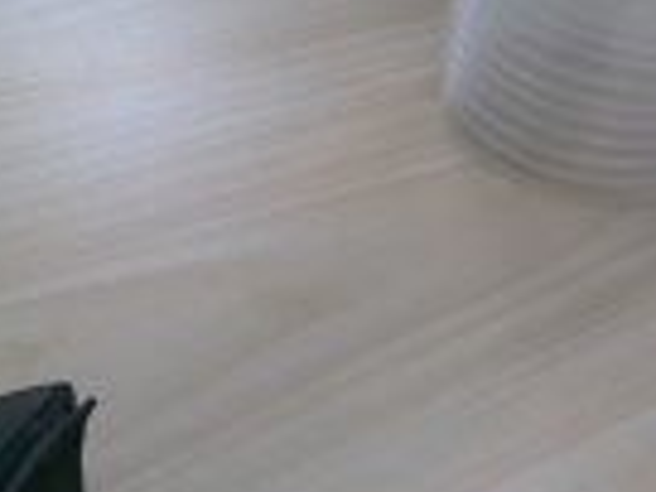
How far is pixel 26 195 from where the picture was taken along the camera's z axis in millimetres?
222

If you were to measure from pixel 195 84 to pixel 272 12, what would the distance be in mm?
38

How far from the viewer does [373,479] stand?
7.06 inches

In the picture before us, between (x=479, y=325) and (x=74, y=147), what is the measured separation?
0.317ft

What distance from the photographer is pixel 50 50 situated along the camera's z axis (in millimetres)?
260

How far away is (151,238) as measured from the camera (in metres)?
0.217

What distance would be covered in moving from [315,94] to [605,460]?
0.382 feet

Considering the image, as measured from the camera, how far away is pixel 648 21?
0.212 m

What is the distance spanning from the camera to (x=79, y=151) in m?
0.234

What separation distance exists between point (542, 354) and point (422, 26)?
11.3 cm

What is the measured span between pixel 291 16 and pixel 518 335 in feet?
0.381

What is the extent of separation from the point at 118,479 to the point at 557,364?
0.285ft

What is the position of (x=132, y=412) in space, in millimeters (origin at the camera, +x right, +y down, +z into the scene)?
(-35, 30, 185)

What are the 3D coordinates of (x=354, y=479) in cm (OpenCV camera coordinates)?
(0.5, 4.1, 17.9)

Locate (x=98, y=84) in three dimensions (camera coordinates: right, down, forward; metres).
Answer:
(-0.053, -0.037, 0.251)

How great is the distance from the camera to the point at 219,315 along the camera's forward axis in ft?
0.667

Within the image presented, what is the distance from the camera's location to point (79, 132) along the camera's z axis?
238 millimetres

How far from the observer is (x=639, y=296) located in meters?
0.219
